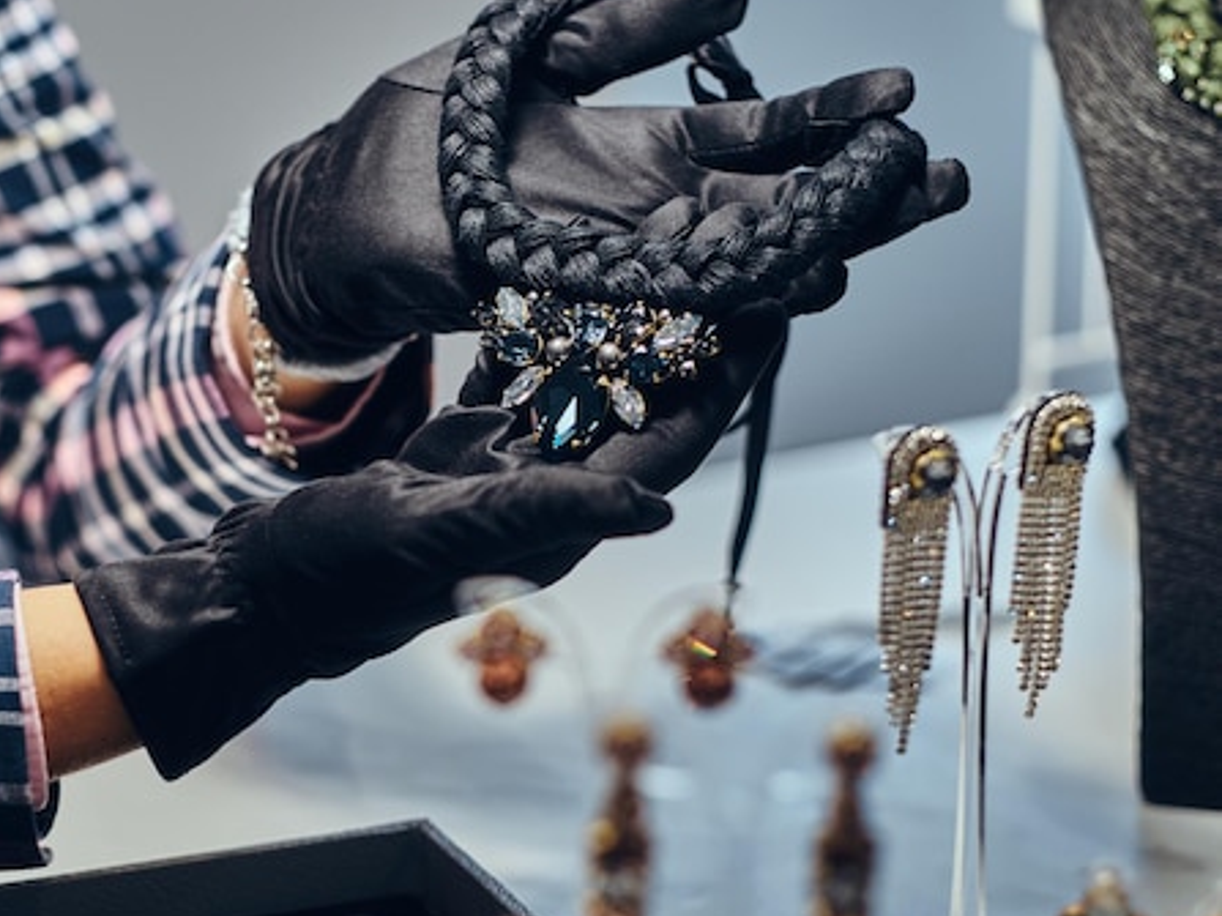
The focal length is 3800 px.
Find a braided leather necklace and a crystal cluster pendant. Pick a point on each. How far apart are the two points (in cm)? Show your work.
Braided leather necklace: pixel (602, 272), depth ≈ 107.8 cm
Crystal cluster pendant: pixel (589, 362), depth ≈ 108.6 cm
Offset across the image ≈ 2.6 cm
Depth offset = 108.6 - 107.8 = 0.8 cm
Distance = √(offset across the image² + depth offset²) = √(2.6² + 0.8²) = 2.7 cm
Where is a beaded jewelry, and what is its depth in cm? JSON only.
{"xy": [1048, 534], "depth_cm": 107.2}
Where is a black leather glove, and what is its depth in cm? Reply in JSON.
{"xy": [561, 165], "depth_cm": 115.5}
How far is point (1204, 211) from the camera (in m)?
1.287
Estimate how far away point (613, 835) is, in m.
1.280
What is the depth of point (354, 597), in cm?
107.1
